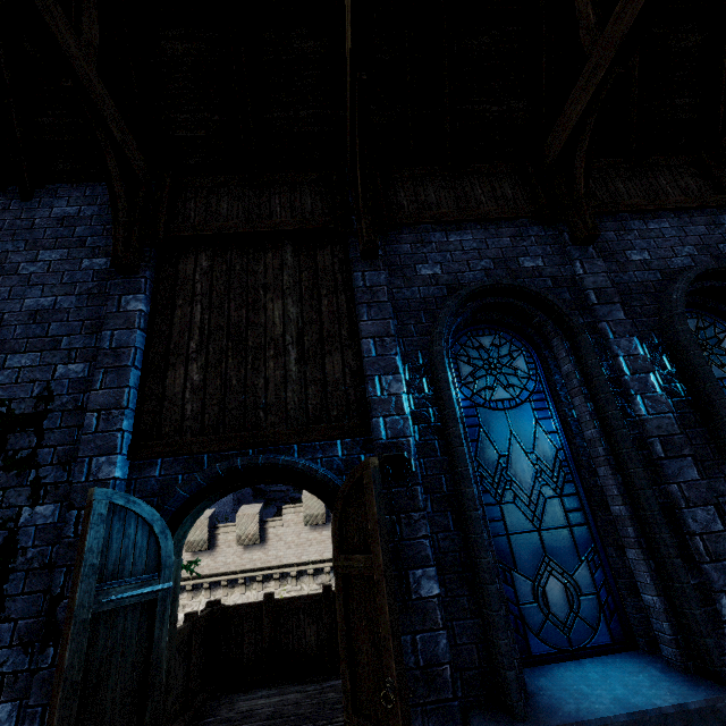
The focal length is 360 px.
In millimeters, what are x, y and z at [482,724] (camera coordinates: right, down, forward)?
(927, 2799, 2812)

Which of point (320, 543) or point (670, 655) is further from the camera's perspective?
point (320, 543)

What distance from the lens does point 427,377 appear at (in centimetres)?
422

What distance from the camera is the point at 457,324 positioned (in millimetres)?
4855

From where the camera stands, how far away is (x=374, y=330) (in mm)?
4363

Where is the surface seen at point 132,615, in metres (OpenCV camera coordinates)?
(-1.93, 2.11, 3.04)

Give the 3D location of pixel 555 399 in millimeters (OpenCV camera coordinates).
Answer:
(2431, 466, 4590)

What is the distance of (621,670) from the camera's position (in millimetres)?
3271

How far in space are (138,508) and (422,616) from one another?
107 inches

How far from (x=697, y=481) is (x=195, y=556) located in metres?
24.5

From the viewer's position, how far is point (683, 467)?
12.6 ft

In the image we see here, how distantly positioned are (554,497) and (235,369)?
3.94m

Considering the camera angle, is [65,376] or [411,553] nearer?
[411,553]

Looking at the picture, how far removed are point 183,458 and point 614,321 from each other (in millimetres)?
5326

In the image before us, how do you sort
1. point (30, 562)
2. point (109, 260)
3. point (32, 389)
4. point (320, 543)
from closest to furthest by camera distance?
point (30, 562), point (32, 389), point (109, 260), point (320, 543)

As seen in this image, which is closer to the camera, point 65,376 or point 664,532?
point 664,532

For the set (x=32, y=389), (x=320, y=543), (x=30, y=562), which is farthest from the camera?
(x=320, y=543)

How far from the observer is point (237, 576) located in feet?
69.7

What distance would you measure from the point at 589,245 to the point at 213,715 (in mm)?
8240

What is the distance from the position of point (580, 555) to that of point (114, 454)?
16.3 feet

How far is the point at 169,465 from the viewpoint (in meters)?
3.81

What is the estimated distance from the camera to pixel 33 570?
330 cm

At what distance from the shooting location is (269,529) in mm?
22266
